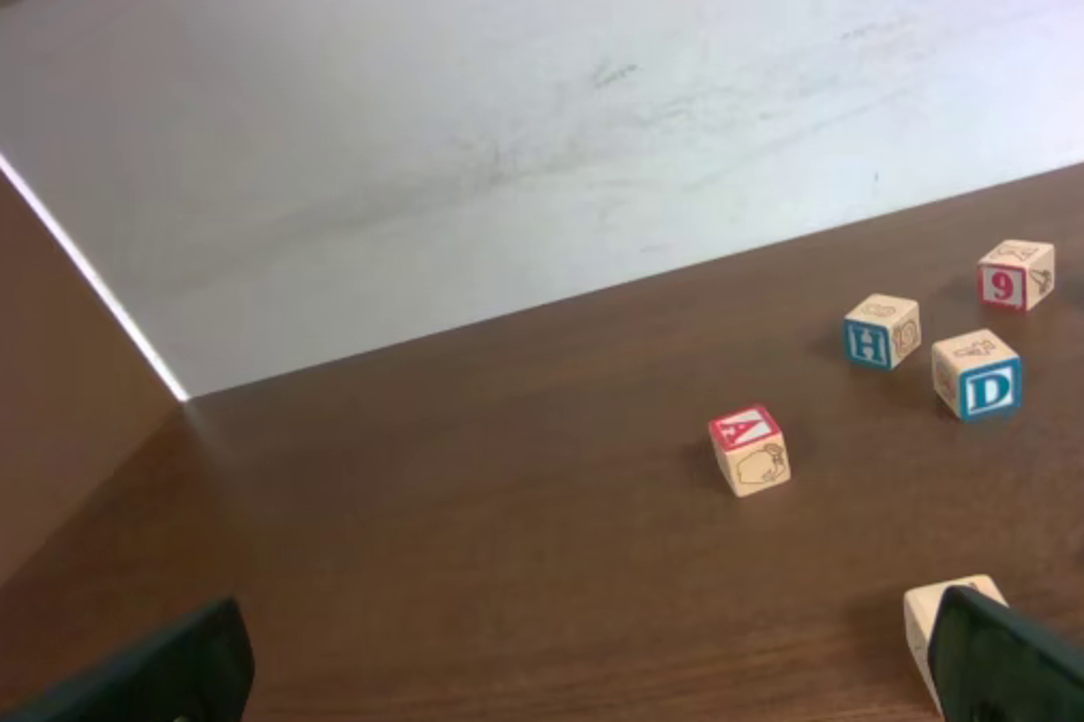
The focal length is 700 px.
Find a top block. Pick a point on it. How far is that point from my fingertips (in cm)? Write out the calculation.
Where the fingertips would meet: pixel (588, 629), depth ≈ 9.5 cm
Top block: pixel (1018, 262), depth ≈ 40.0 cm
Forward = object depth - fingertip depth = 40.0 - 9.5 = 30.5 cm
Right of the fingertips ≈ 24.6 cm
Down from the fingertips ≈ -10.4 cm
Total distance = sqrt(forward^2 + right^2 + down^2) = sqrt(30.5^2 + 24.6^2 + (-10.4)^2) = 40.5 cm
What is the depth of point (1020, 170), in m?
0.56
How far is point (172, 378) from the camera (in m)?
0.71
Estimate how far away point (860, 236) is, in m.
0.56
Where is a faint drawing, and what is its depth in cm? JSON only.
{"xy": [761, 468], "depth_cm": 34.5}
